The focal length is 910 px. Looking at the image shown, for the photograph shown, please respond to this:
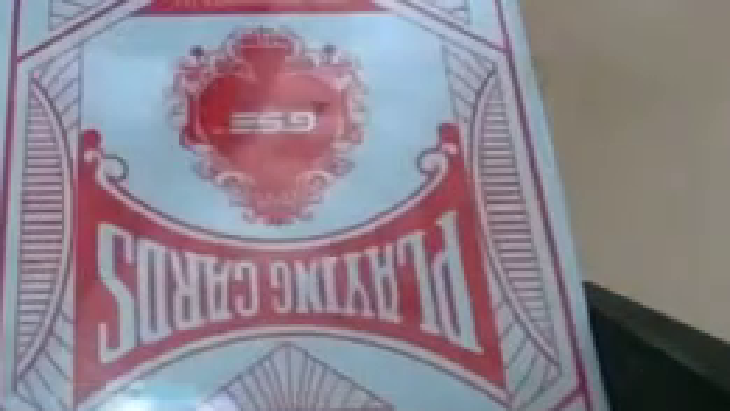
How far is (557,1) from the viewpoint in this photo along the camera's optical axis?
151 mm

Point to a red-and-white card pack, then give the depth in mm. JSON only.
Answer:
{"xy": [264, 258], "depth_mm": 94}

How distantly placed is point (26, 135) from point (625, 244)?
86 millimetres

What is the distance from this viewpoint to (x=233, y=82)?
4.02 inches

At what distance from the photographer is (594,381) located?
9.9cm

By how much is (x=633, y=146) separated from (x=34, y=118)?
3.57 inches

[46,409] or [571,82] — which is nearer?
[46,409]

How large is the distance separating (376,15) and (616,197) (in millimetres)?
50

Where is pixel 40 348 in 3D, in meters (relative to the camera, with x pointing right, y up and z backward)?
(-0.031, -0.014, -0.085)

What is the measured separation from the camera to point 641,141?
0.478 feet

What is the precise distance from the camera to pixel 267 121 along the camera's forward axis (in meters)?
0.101

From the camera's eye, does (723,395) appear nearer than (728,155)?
Yes

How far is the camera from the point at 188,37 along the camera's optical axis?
103mm

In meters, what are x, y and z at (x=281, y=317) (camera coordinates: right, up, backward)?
(-0.009, -0.011, -0.092)

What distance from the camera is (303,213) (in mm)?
98

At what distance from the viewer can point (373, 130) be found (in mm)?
104

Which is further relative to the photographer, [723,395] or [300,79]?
[300,79]

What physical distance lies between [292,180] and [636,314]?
0.038 m
